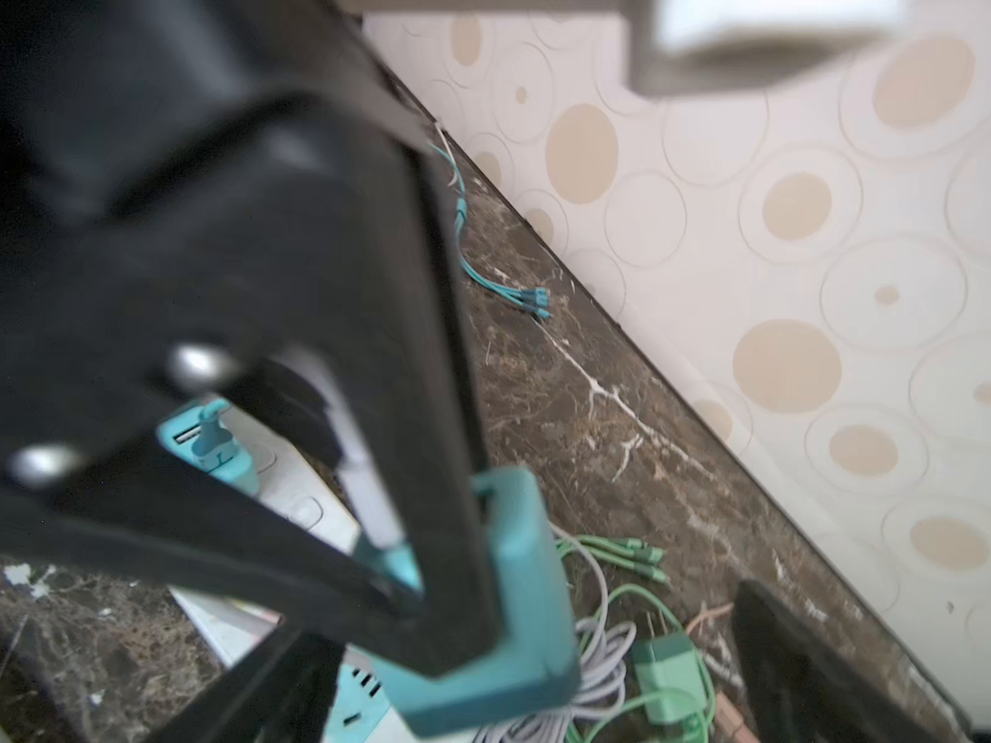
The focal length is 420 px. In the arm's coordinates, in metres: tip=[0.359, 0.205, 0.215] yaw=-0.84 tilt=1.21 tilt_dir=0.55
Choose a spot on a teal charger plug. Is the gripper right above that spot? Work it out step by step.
Teal charger plug: pixel (521, 679)
Going straight down, the gripper lands at: (535, 605)
Error right in the picture ~ -0.004 m
Error up in the picture ~ -0.013 m
Picture right, in the arm's axes = (cos(yaw), sin(yaw)) = (cos(-0.84), sin(-0.84)) = (0.667, -0.745)
Picture up, in the arm's axes = (-sin(yaw), cos(yaw)) = (0.745, 0.667)
Move = error right * picture right + error up * picture up = -0.004 * (0.667, -0.745) + (-0.013) * (0.745, 0.667) = (-0.012, -0.006) m
New position = tip + move = (0.359, 0.205) + (-0.012, -0.006) = (0.347, 0.199) m
Length of the move = sqrt((-0.012)**2 + (-0.006)**2) = 0.013 m
Lined up (within 0.02 m)? 0.013 < 0.02, so yes
